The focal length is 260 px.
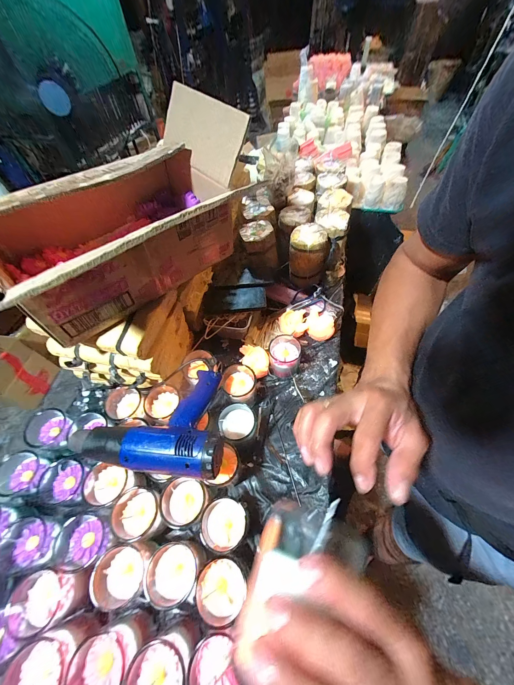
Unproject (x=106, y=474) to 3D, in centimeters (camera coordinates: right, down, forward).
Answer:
(-26.1, 23.0, 44.9)

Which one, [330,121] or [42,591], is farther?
[330,121]

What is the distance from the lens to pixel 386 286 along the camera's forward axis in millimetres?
387

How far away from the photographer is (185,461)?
38.0 cm

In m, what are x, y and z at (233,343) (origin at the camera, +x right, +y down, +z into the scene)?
(-0.061, 0.003, 0.674)

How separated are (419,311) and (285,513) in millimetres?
406

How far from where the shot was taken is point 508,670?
792mm

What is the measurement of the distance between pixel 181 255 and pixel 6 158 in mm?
1804

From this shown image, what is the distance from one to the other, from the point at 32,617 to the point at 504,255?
2.277 feet

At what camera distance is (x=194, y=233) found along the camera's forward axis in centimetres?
43.1

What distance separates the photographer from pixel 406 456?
0.24 m

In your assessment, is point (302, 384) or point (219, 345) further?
point (219, 345)

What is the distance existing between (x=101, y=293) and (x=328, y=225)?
56.3 centimetres

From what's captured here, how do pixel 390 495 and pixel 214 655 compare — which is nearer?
pixel 390 495

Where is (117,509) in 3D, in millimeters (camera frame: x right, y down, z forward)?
(-230, 275, 424)

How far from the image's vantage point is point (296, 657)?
0.14 m

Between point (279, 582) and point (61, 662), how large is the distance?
39.9 cm

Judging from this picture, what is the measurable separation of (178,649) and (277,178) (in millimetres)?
957

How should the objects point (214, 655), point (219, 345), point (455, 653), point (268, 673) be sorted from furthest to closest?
point (455, 653) → point (219, 345) → point (214, 655) → point (268, 673)

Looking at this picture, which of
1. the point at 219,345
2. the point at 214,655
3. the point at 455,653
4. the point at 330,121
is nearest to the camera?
the point at 214,655

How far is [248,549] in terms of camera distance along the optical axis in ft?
1.43

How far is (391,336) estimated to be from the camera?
343 mm

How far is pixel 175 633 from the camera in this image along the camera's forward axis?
0.36 m
